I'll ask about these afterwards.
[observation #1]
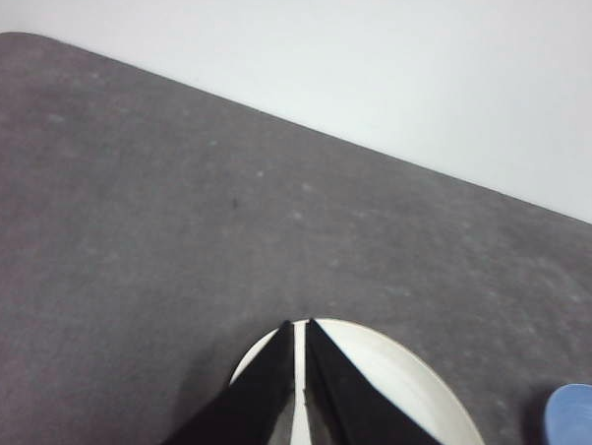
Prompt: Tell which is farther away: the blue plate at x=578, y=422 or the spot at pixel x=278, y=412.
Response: The blue plate at x=578, y=422

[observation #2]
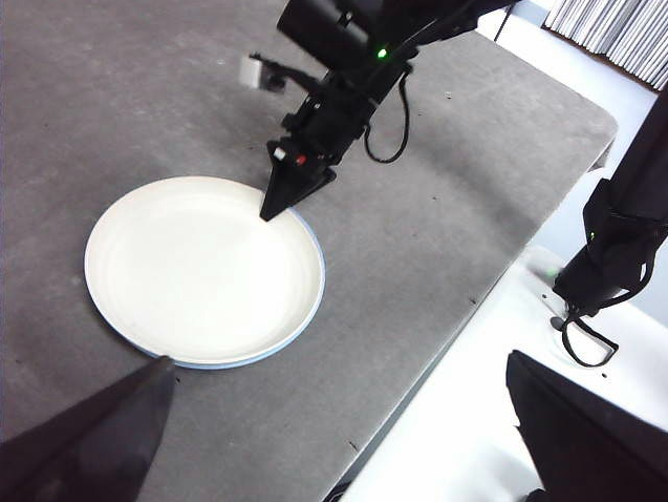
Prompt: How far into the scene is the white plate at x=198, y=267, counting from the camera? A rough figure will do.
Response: 0.47 m

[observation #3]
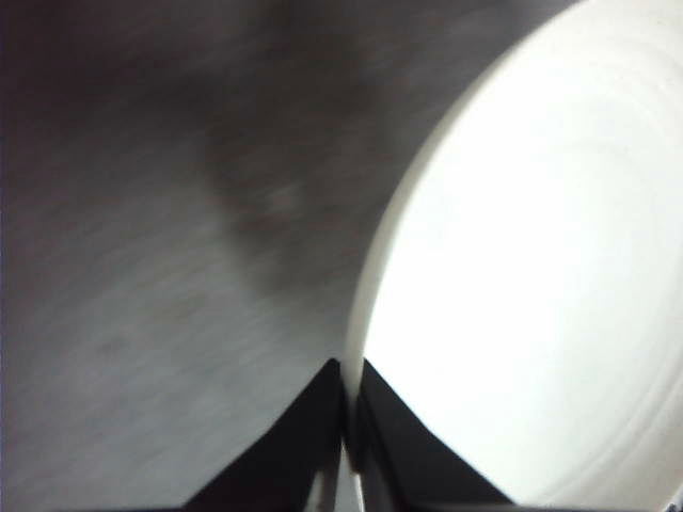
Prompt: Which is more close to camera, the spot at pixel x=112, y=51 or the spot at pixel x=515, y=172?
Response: The spot at pixel x=515, y=172

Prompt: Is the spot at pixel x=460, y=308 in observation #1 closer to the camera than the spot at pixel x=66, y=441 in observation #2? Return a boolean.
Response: False

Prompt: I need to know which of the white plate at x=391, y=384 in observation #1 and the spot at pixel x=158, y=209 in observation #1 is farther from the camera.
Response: The spot at pixel x=158, y=209 in observation #1

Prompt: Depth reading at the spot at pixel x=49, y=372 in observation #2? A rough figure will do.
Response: 0.39 m

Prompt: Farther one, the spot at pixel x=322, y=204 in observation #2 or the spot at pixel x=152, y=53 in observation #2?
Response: The spot at pixel x=152, y=53 in observation #2

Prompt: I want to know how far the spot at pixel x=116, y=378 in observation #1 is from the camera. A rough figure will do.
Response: 0.30 m

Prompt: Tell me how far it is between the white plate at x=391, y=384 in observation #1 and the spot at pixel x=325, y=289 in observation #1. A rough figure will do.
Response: 0.11 m

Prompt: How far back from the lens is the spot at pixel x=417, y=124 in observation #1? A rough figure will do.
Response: 0.76 m

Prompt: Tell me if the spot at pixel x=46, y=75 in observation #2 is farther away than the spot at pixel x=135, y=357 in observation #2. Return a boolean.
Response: True

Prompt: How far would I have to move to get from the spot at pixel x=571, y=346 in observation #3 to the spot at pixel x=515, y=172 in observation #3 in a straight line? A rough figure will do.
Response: 0.09 m

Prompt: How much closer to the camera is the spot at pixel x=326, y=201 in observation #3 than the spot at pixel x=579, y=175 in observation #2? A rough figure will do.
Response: 0.52 m

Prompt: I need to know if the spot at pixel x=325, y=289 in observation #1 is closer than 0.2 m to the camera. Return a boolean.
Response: False

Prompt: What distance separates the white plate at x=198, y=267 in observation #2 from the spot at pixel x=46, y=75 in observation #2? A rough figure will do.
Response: 0.36 m

